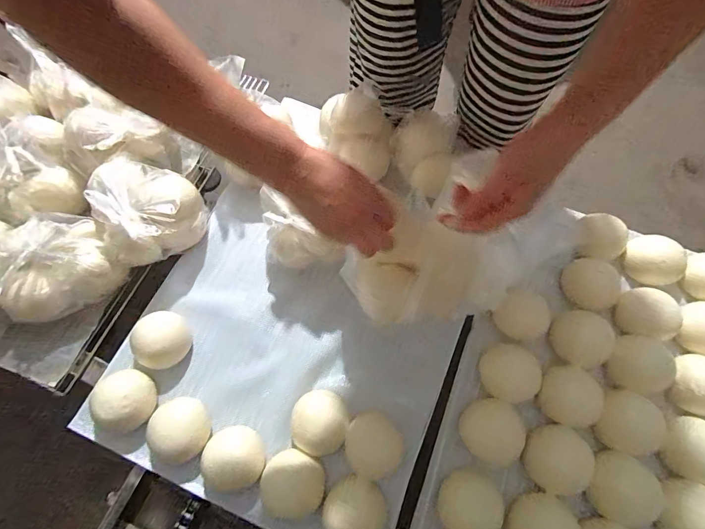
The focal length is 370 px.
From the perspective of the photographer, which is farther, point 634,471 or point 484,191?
point 634,471

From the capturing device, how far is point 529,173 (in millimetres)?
314

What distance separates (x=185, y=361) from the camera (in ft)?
1.980

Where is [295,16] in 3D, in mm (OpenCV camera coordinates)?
(-256, -1107, 1642)

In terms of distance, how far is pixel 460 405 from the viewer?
1.867 feet

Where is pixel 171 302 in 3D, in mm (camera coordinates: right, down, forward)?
(-308, 64, 625)

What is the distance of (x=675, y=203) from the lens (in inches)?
47.25

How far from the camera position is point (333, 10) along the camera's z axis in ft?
5.464

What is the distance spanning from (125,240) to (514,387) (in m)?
0.636

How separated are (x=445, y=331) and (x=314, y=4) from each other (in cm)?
169.6

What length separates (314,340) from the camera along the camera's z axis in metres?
0.600

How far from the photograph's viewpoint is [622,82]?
0.288 meters

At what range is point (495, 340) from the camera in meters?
0.600

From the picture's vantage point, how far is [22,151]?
2.056ft

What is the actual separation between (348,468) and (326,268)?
0.307m

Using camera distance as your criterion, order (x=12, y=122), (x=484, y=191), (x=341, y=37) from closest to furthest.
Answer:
1. (x=484, y=191)
2. (x=12, y=122)
3. (x=341, y=37)

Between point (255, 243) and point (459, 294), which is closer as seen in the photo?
point (459, 294)

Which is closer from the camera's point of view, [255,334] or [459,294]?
[459,294]

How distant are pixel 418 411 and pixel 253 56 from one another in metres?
1.615

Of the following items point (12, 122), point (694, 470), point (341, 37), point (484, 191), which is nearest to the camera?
point (484, 191)

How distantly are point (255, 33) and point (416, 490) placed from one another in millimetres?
1770

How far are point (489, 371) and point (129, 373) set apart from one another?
557mm

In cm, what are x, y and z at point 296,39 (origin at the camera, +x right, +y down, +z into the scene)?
(-25.0, -100.9, 164.8)
